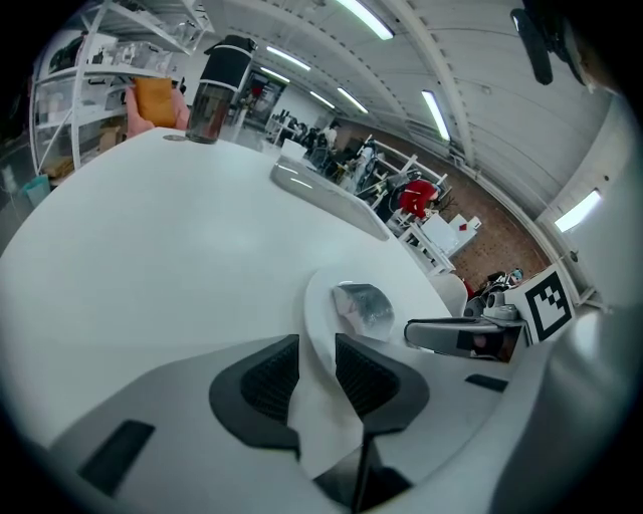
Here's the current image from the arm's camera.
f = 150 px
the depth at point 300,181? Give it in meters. About 0.382 meters.
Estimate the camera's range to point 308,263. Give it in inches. About 7.5 inches.
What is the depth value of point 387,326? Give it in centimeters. About 14.1 centimeters.
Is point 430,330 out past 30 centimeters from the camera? Nope.
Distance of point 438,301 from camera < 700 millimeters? Yep.
